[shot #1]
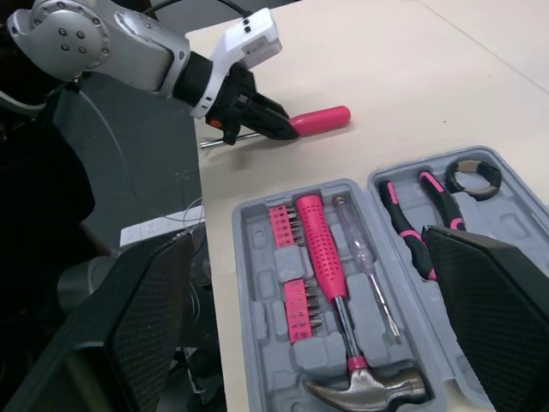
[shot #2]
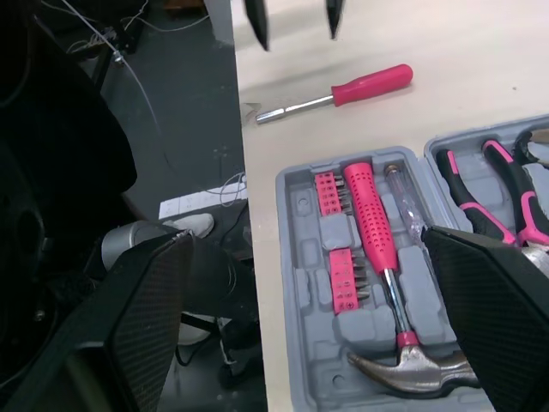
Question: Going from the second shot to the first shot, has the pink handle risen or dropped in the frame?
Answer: dropped

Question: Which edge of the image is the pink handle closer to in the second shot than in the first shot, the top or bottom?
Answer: top

